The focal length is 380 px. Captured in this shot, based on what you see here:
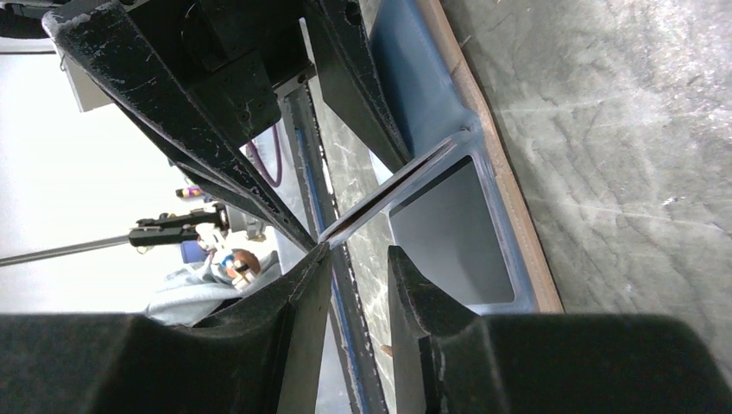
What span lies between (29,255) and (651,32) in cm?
321.9

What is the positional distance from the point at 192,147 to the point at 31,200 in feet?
10.289

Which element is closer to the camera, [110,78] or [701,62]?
[701,62]

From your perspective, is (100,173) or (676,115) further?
(100,173)

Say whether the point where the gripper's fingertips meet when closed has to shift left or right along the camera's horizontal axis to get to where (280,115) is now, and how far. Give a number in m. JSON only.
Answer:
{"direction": "left", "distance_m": 0.044}

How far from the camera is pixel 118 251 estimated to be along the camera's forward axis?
8.218 feet

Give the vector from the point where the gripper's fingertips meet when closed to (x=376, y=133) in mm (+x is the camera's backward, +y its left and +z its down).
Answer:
(-29, -8, -53)

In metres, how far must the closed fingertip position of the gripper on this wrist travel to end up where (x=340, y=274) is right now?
0.222

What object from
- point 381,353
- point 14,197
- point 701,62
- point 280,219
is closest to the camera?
point 701,62

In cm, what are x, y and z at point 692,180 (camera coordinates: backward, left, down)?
(-8.0, -6.9, -0.5)

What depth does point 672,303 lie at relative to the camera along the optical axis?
0.288ft

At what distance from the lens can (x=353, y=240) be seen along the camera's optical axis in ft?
1.015

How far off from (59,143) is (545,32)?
323.8 centimetres

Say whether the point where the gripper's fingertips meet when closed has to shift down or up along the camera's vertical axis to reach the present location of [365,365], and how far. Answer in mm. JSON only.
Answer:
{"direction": "down", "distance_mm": 127}

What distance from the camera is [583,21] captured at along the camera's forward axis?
0.314ft

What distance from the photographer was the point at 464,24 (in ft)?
0.453

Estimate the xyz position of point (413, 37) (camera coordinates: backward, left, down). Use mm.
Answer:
(-149, -16, -67)

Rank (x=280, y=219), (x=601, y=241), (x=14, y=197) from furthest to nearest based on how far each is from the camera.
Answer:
(x=14, y=197) > (x=280, y=219) > (x=601, y=241)

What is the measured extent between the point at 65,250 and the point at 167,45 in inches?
117.57

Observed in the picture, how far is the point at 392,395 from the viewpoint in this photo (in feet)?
0.947

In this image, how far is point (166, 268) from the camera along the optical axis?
255.3 centimetres

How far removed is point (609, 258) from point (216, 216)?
112.4 cm

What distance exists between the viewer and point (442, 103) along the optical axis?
0.146 metres

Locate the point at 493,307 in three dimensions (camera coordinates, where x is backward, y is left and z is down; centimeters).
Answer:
(-15.2, -4.9, 4.2)

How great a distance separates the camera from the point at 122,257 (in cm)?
250.2
